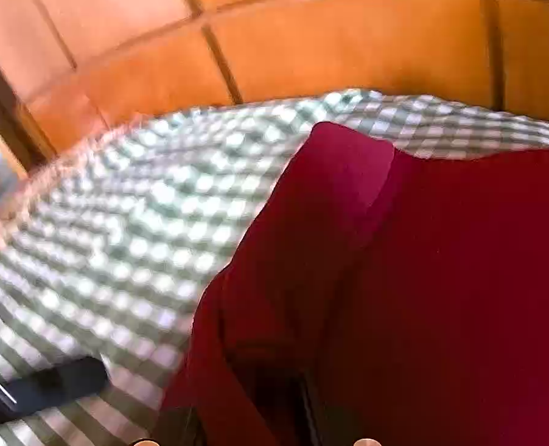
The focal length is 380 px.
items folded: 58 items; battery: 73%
**depth of point (112,225)**
roughly 38.7 cm

**Point (112,225) to point (156,348), how far?**
roughly 18.3 cm

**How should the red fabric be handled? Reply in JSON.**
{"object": "red fabric", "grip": "pinch a raised fold gently", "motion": "lift slowly", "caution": "avoid catching the cloth underneath"}

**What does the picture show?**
A dark red piece of fabric is bunched up on a green-and-white checked cloth, with shiny orange-brown panels behind it.

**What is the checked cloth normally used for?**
A cloth like this is normally used to cover a surface such as a bed or table.

**Say whether the green-and-white checked bedspread at (134,246) is located less than 80 cm from the camera that shot this. Reply YES or NO.**
YES

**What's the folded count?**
58 items

